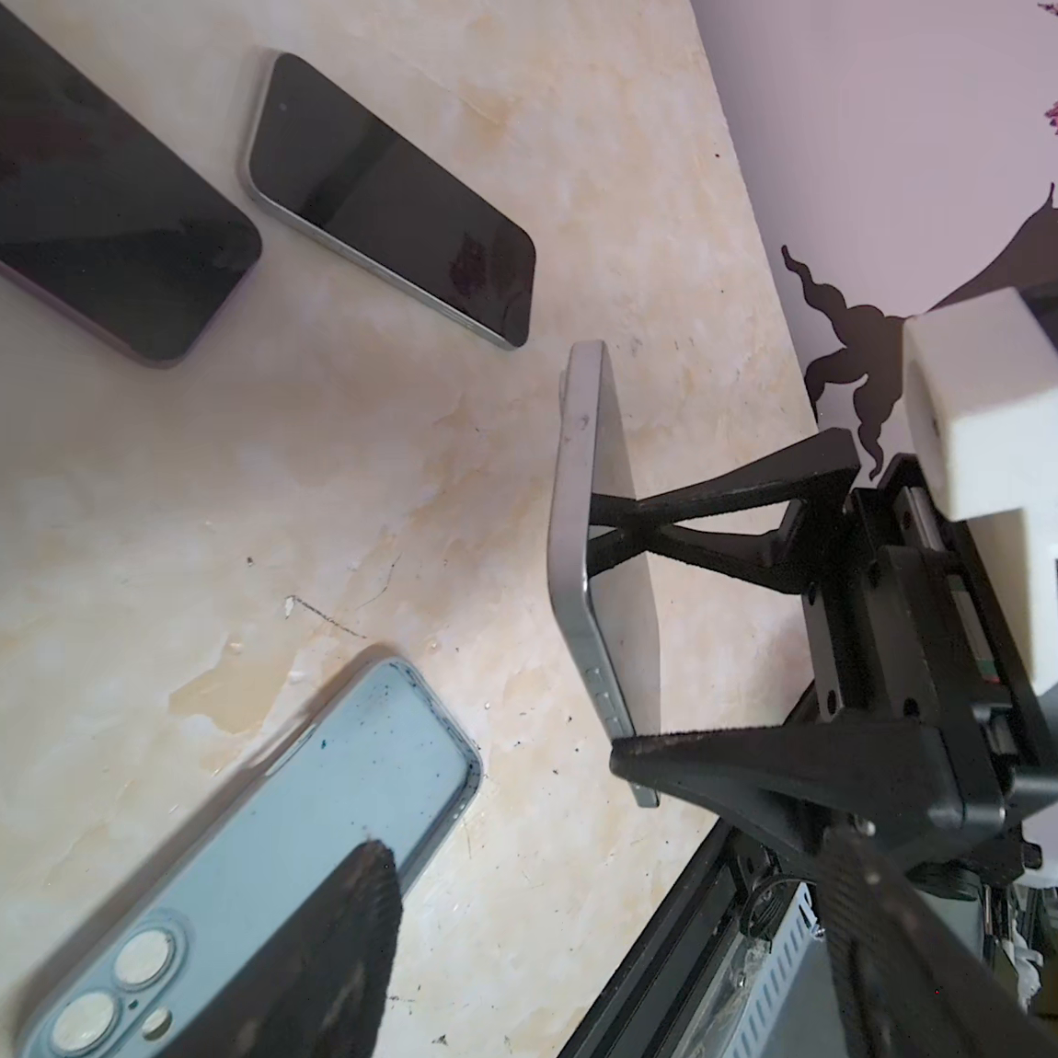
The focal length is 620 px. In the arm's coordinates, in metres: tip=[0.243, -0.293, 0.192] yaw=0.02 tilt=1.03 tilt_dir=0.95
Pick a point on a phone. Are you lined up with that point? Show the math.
Phone: pixel (340, 178)
Where the gripper would land if it went straight down: (233, 798)
Gap right in the image ≈ 0.002 m
Gap up in the image ≈ 0.240 m
Image right, in the arm's axes = (cos(yaw), sin(yaw)) = (cos(0.02), sin(0.02)) = (1.000, 0.020)
Image up, in the arm's axes = (-sin(yaw), cos(yaw)) = (-0.020, 1.000)
Move = gap right × image right + gap up × image up = 0.002 × (1.000, 0.020) + 0.240 × (-0.020, 1.000) = (-0.003, 0.240) m
Target = tip + move = (0.243, -0.293) + (-0.003, 0.240) = (0.240, -0.053) m
Distance to move = √((-0.003)² + 0.240²) = 0.240 m
Lined up (within 0.02 m)? 0.240 ≥ 0.02, so no
